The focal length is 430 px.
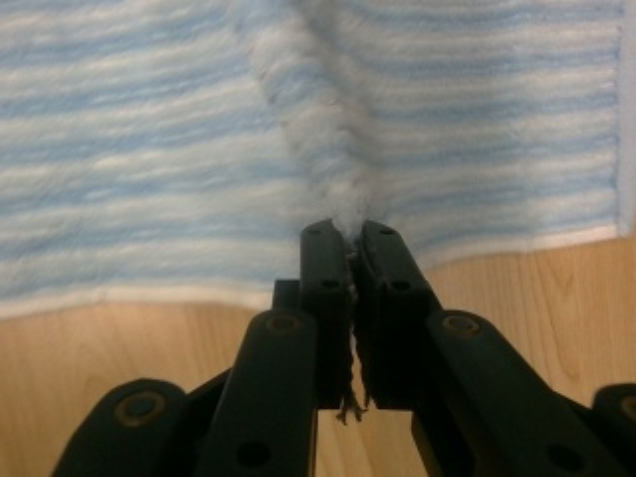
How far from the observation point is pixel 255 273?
0.18m

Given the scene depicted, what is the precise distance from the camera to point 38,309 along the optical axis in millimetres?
177

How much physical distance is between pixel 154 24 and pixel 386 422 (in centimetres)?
20.2

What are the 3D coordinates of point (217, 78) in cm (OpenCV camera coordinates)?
(-4.0, -6.3, 16.9)

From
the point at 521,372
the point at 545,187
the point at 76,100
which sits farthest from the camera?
the point at 545,187

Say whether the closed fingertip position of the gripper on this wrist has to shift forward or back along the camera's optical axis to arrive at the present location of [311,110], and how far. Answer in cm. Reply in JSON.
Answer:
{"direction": "forward", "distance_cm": 5.7}

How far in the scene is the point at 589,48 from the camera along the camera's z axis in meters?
0.19

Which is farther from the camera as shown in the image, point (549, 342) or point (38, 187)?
point (549, 342)

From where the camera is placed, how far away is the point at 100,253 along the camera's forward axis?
17.6 cm

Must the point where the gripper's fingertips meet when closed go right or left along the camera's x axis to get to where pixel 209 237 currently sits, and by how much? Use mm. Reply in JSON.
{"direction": "left", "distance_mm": 51}

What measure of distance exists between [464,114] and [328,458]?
17.2 centimetres

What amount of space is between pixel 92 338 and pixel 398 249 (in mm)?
151

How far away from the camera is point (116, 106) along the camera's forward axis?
0.547 ft

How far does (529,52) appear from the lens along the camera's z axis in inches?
7.43

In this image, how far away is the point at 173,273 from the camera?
0.18 m

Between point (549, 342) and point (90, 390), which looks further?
point (549, 342)

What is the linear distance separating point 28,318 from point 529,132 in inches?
9.11

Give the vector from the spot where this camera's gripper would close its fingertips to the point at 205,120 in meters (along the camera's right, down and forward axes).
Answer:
(-0.050, -0.054, 0.059)

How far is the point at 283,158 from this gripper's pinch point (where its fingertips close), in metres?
0.08

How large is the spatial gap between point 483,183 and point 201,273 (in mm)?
131

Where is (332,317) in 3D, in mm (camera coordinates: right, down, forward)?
(3, 14, 79)

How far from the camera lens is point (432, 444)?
7.0 cm

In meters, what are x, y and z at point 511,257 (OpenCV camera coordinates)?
(0.091, 0.009, 0.206)

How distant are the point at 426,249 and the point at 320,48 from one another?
9.7cm

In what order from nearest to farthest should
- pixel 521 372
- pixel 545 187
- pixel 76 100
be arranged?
1. pixel 521 372
2. pixel 76 100
3. pixel 545 187

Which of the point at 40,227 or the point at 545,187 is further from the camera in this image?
the point at 545,187

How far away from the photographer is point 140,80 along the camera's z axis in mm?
166
